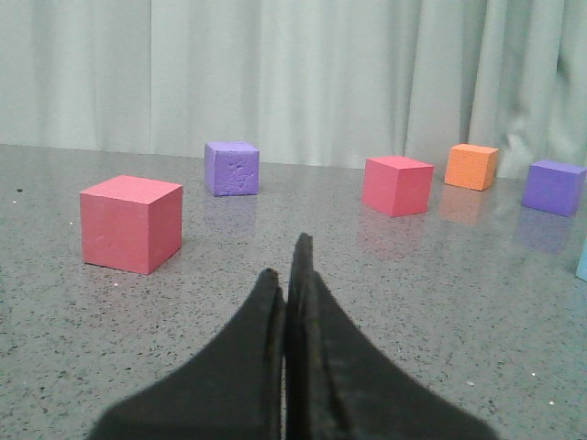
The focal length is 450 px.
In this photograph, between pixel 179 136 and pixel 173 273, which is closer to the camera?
pixel 173 273

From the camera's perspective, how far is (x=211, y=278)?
36.5cm

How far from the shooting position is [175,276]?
1.194ft

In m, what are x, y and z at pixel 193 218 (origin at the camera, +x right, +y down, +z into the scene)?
(-0.110, 0.021, 0.493)

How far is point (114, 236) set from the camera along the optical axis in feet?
1.180

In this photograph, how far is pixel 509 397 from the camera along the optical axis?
0.842ft

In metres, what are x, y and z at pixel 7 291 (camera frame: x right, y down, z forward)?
(-0.205, 0.066, 0.324)

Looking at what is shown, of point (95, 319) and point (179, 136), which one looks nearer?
point (95, 319)

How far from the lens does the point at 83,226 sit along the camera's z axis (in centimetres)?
36.4

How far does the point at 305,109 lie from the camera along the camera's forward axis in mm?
770

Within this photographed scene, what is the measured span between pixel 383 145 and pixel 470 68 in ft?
0.624

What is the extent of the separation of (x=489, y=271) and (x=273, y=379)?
38.6 cm

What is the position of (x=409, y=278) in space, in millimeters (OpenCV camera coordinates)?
(100, 68, 391)

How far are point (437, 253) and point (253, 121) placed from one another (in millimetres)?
431

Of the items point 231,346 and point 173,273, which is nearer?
point 231,346

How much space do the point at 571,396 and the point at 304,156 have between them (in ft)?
1.918

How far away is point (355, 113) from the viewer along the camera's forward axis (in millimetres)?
772

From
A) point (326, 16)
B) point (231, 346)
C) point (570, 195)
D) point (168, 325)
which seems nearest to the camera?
point (231, 346)

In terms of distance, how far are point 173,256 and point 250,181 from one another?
0.687 ft

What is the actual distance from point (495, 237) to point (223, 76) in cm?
48.8

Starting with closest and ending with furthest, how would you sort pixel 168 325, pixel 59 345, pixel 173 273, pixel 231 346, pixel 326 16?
1. pixel 231 346
2. pixel 59 345
3. pixel 168 325
4. pixel 173 273
5. pixel 326 16

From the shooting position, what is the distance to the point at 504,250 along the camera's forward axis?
0.472m

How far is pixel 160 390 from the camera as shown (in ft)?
0.206
